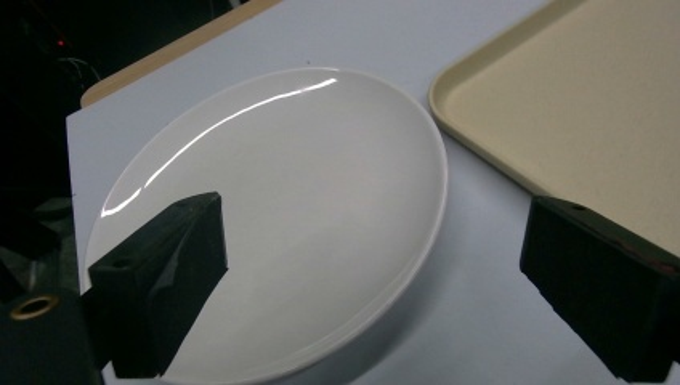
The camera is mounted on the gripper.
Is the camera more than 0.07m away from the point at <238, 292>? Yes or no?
Yes
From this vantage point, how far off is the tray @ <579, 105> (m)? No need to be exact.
0.18m, roughly.
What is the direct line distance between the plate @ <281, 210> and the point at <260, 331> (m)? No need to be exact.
I get 0.06m.
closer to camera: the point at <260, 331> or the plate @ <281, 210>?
The point at <260, 331>, by the look of it.
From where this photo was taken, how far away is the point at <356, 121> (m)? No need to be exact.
Approximately 0.22m.
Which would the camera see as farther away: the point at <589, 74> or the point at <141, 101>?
The more distant is the point at <141, 101>.
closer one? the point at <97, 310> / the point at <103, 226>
The point at <97, 310> is closer to the camera.
